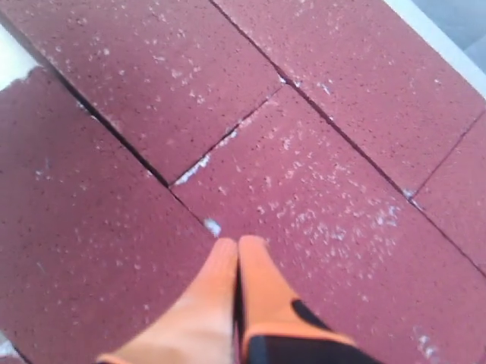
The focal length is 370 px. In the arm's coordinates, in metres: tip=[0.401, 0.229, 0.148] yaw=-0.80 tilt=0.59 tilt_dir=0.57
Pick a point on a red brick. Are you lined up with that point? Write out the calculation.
Red brick: at (370, 265)
Spot straight below the gripper: (211, 257)
Offset right in the picture ≈ 0.107 m
Offset up in the picture ≈ -0.003 m
Picture right, in the arm's axes = (cos(yaw), sin(yaw)) = (cos(-0.80), sin(-0.80)) = (0.697, -0.717)
Picture up, in the arm's axes = (-sin(yaw), cos(yaw)) = (0.717, 0.697)
Move = offset right × picture right + offset up × picture up = 0.107 × (0.697, -0.717) + (-0.003) × (0.717, 0.697) = (0.072, -0.079) m
New position = tip + move = (0.401, 0.229) + (0.072, -0.079) = (0.473, 0.150) m
Length of the move = √(0.072² + (-0.079)²) = 0.107 m
Lined up (within 0.02 m)? 0.107 ≥ 0.02, so no
